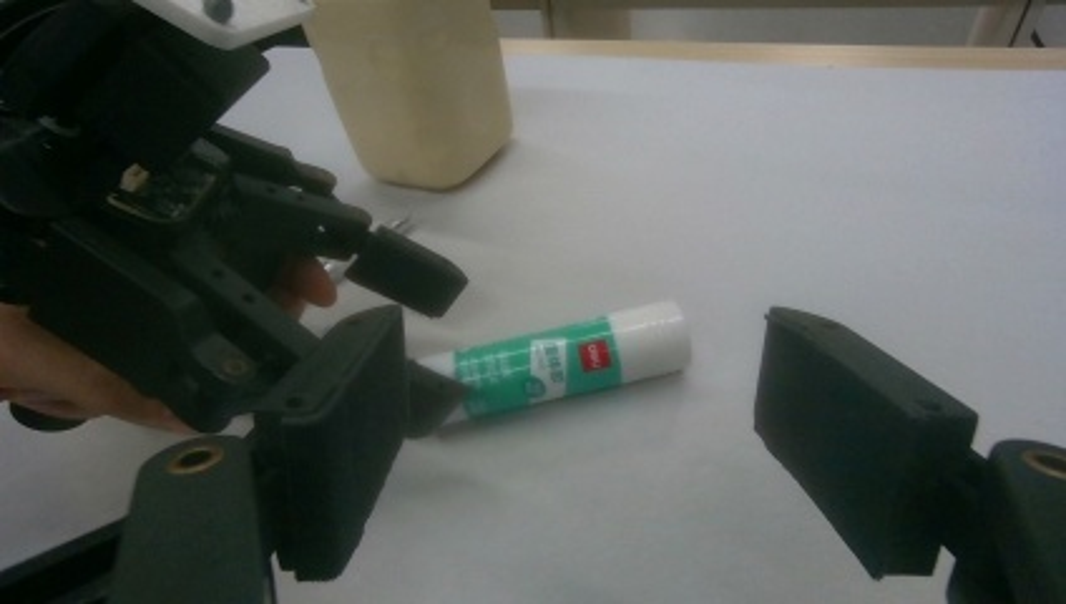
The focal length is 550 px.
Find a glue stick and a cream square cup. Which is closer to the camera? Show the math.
Glue stick: pixel (566, 361), depth: about 18.9 cm
Cream square cup: pixel (416, 86), depth: about 28.2 cm
Compare the depths: 18.9 < 28.2
Answer: glue stick
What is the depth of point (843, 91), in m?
0.345
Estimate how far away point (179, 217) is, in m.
0.140
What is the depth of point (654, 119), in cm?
35.8
